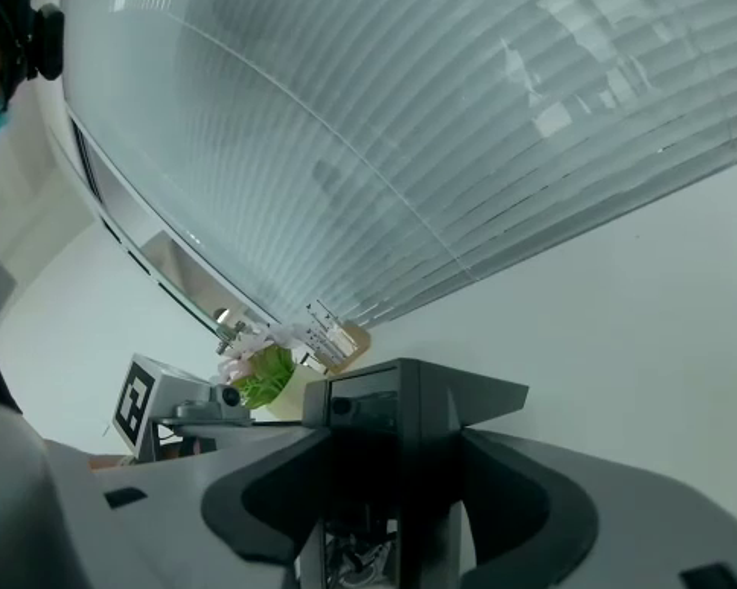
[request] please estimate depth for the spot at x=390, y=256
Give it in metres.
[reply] 0.366 m
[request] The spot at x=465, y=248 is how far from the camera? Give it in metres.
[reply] 0.297 m
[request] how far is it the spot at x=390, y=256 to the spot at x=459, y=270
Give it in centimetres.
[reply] 10.9 cm
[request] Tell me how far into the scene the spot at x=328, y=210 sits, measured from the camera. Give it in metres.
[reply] 0.355 m
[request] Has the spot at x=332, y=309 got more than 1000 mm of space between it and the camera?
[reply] No
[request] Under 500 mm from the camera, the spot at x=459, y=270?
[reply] Yes
